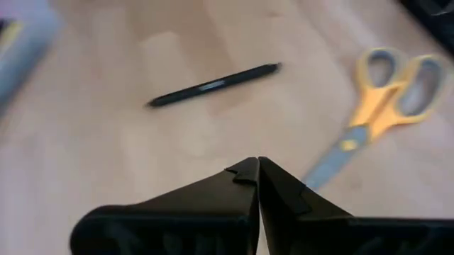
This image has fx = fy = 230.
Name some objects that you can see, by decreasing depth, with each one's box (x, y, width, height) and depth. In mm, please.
- black pen: [148, 63, 133, 44]; 237 mm
- yellow-handled scissors: [302, 48, 145, 142]; 210 mm

